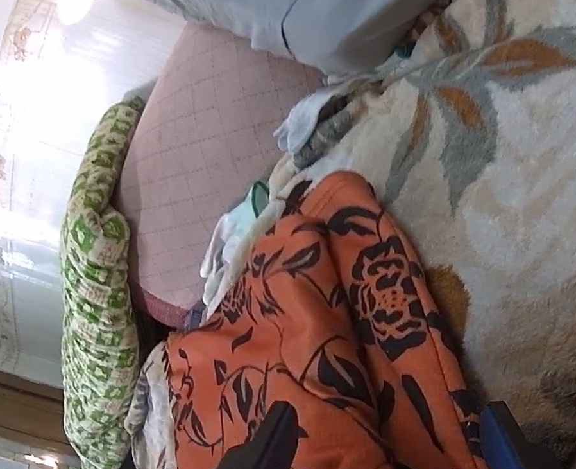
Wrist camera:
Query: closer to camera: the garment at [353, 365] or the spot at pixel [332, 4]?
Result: The garment at [353, 365]
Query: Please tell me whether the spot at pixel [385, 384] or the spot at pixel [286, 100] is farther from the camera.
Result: The spot at pixel [286, 100]
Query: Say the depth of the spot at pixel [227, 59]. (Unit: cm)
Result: Approx. 39.7 cm
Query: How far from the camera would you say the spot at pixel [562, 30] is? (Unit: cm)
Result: Approx. 15.0 cm
